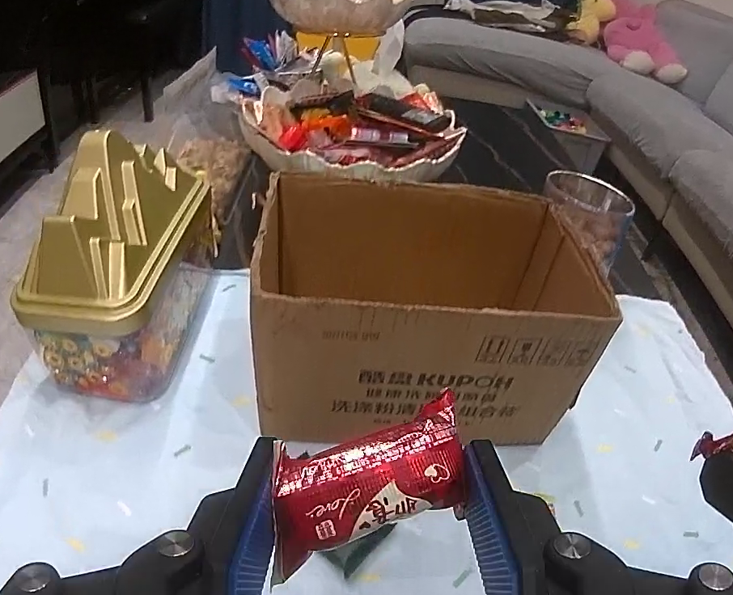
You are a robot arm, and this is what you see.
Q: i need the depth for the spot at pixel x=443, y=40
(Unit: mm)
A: Approximately 1747 mm.
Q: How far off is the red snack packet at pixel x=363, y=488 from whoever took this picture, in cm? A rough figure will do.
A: Approximately 10 cm.
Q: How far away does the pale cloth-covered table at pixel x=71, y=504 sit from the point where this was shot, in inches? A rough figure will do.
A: Approximately 12 in.
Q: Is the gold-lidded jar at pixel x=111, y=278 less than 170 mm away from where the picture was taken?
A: No.
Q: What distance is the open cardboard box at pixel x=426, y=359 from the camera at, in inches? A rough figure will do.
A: Approximately 12 in.
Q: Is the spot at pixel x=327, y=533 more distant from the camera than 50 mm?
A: Yes.
